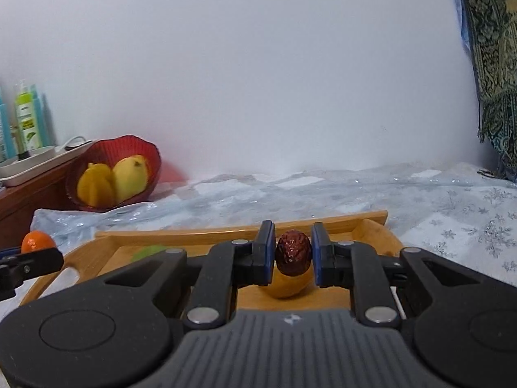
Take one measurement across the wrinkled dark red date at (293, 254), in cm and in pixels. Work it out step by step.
True span ≈ 2.0 cm
Edges: (293, 230), (293, 276)
Span in the image = 276 - 230 = 46 px
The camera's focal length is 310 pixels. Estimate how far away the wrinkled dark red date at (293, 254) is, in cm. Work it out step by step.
Distance = focal length · true span / span in the image = 310 · 2.0 / 46 = 13.5 cm
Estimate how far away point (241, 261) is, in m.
0.096
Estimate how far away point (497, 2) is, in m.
0.489
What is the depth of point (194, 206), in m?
0.484
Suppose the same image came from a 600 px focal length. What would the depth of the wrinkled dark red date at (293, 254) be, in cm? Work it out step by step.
Distance = focal length · true span / span in the image = 600 · 2.0 / 46 = 26.1 cm
